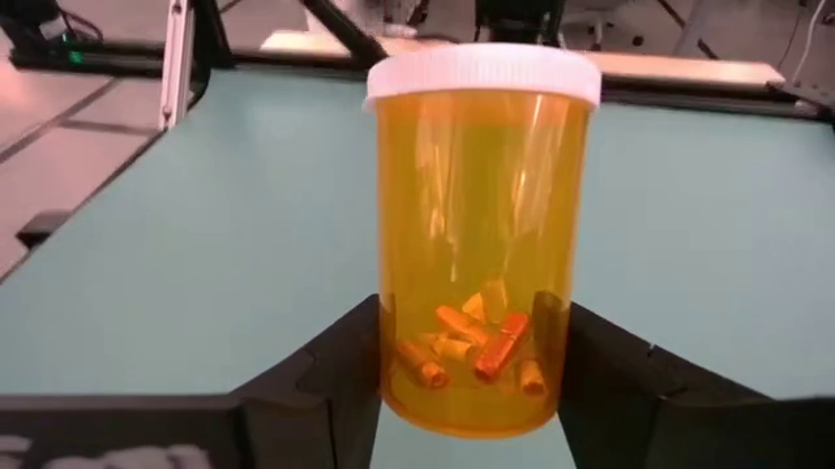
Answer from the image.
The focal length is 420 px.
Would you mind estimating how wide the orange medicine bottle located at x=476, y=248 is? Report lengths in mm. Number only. 39
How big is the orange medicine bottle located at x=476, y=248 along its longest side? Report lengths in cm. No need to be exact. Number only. 7
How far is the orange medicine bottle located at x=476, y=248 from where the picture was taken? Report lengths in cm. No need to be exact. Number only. 8
